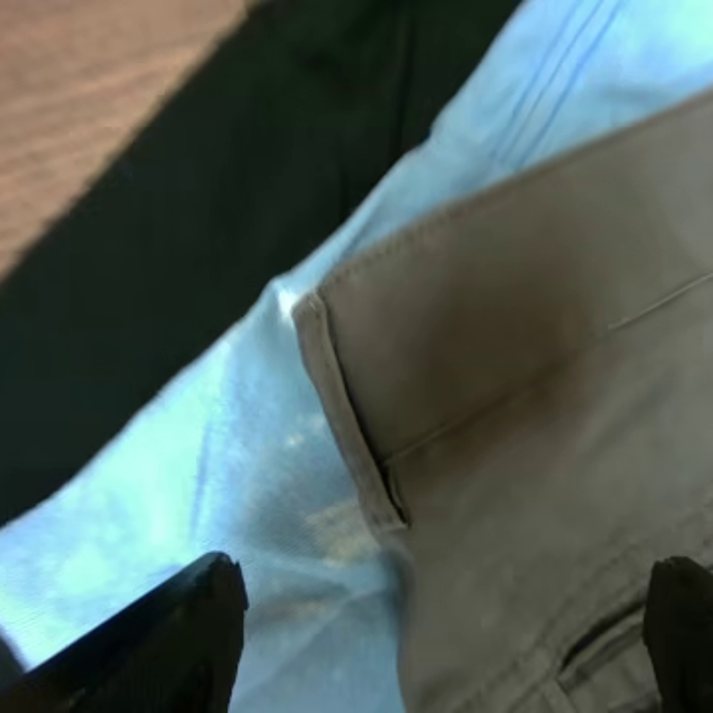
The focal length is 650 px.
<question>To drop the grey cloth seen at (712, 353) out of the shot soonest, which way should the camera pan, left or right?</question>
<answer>left</answer>
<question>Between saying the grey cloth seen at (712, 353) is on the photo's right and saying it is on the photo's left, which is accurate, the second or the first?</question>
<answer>the first</answer>
